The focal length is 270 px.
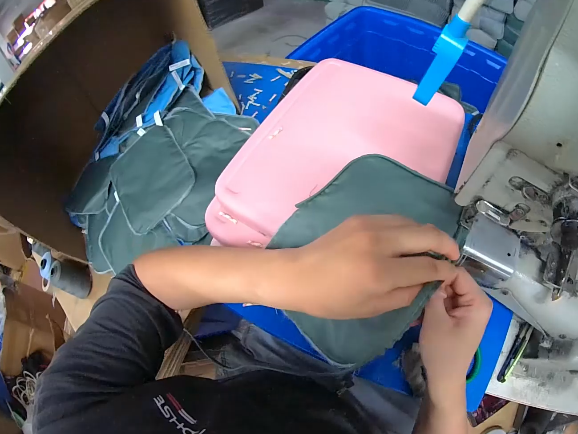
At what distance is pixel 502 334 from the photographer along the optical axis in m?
0.294

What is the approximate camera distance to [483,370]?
28.6 centimetres

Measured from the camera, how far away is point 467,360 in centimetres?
19.3

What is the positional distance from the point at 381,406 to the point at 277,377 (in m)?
0.199

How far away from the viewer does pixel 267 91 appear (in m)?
0.638

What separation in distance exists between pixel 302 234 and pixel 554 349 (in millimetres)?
384

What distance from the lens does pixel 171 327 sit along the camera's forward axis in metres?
0.301

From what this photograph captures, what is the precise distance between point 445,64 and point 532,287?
255mm

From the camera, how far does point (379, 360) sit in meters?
0.342

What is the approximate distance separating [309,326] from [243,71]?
69.6 cm

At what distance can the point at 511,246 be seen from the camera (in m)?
0.210

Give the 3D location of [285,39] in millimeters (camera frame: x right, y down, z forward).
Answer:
(-80, -1403, 1862)

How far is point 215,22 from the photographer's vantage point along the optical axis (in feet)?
6.641

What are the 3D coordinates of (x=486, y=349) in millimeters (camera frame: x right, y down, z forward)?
(283, 205, 292)

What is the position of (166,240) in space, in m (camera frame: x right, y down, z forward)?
(-0.240, 0.046, 0.493)

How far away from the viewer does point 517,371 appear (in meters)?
0.278
